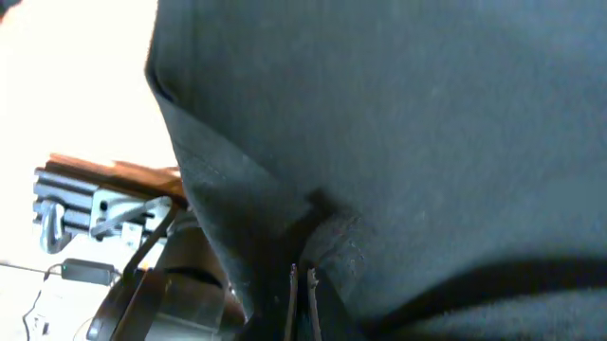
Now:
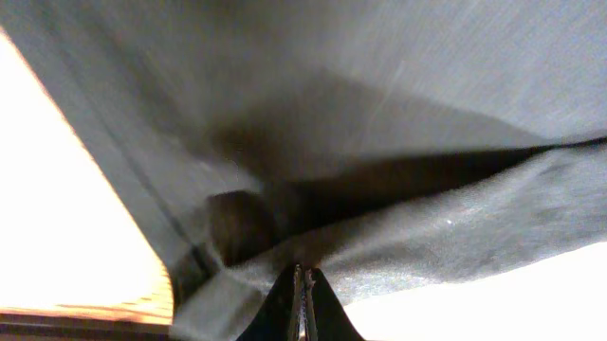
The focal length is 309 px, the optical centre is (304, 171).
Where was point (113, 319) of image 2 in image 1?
[152, 185]
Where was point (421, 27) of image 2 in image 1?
out of view
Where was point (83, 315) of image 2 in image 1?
[130, 178]
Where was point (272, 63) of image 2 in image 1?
out of view
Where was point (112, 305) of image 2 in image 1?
[157, 167]
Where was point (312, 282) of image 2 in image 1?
on the gripper
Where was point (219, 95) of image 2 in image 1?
out of view
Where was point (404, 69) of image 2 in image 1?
out of view
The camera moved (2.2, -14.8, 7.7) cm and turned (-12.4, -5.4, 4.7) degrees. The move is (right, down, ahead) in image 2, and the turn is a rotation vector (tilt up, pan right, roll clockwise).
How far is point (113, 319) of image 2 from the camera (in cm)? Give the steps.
Same point in image 1: (152, 185)
Lens distortion: small
Corrected for the turn = (152, 185) rotated by (12.4, 5.4, -4.7) degrees = (184, 129)
Shift in y = 129 - 319 = -190 px
Pixels from centre = 129 - 171 = -42 px
Depth = (focal length * move down - pixels from centre * move ahead) / shift = (309 * (-14.8) - (-42) * 7.7) / (-190) = (-4573.2 - (-323.4)) / (-190) = -4249.8 / (-190) = 22.4 cm
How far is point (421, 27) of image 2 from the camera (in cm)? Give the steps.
Same point in image 1: out of view, so can't triangulate
Depth by eye: about 10.9 cm
